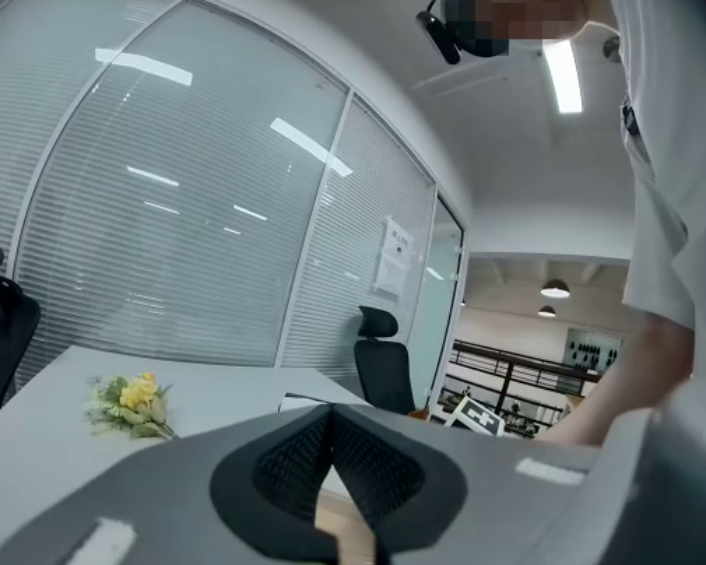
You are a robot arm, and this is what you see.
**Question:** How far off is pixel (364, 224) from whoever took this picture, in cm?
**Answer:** 122 cm

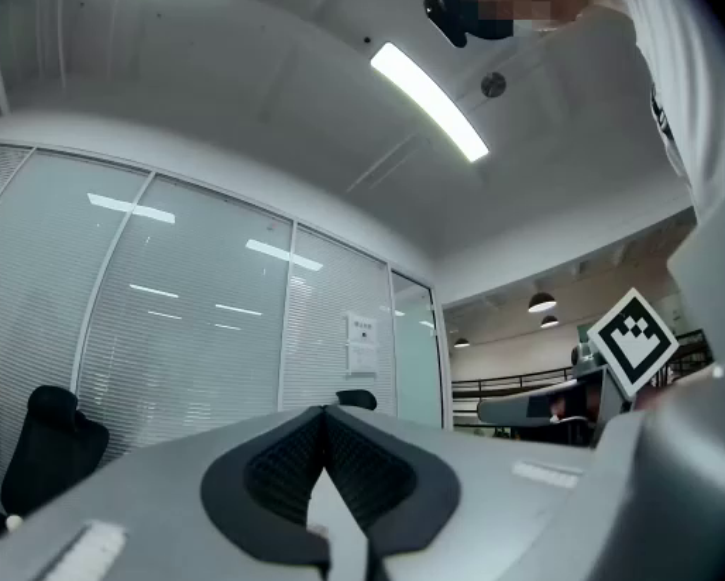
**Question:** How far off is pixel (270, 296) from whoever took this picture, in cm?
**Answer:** 128 cm

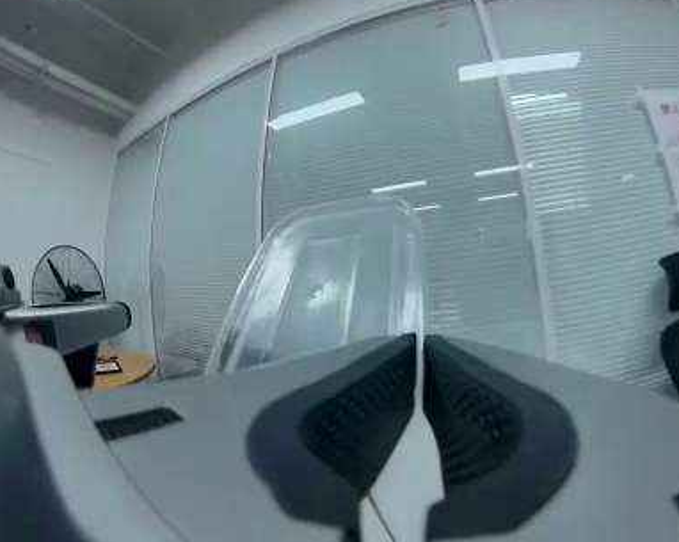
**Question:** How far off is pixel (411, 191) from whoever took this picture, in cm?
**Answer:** 88 cm

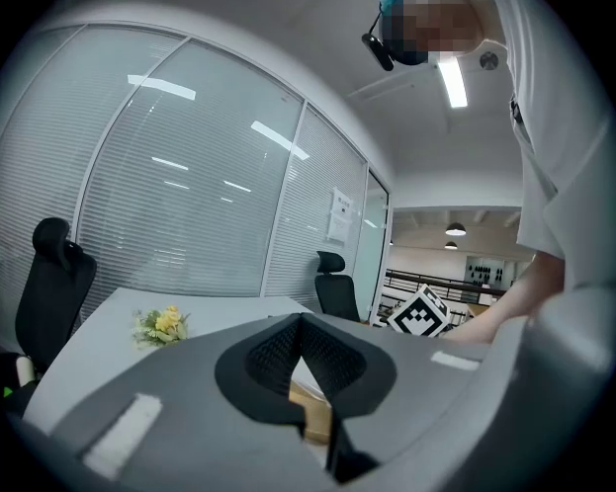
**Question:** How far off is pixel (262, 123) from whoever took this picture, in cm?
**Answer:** 80 cm

